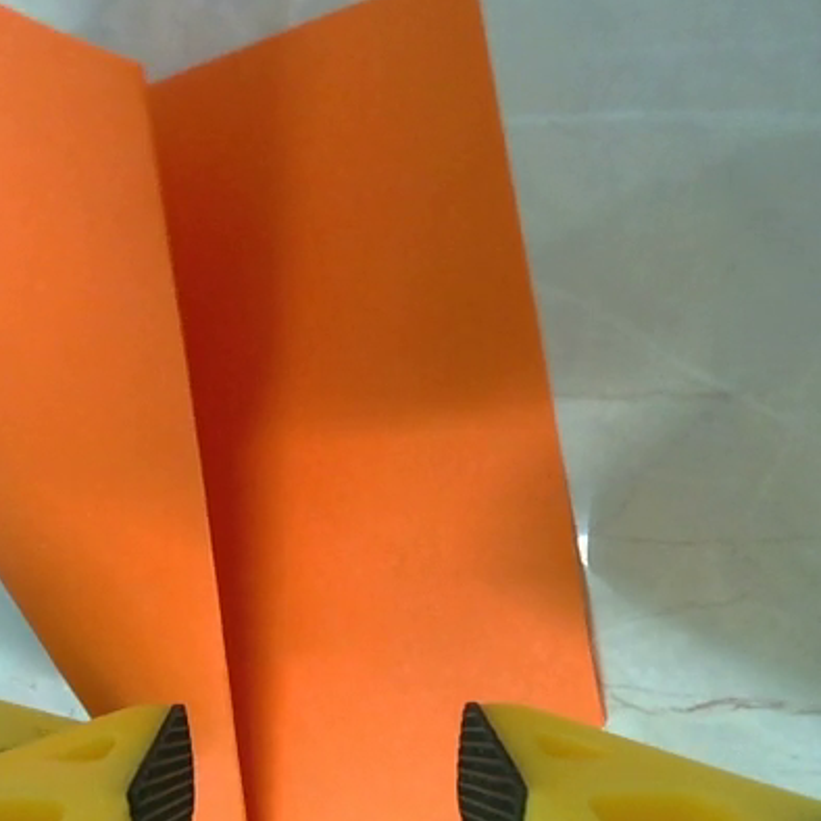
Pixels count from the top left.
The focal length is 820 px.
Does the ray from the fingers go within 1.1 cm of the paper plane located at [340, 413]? Nope
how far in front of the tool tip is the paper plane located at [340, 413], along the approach Looks like 32 mm.
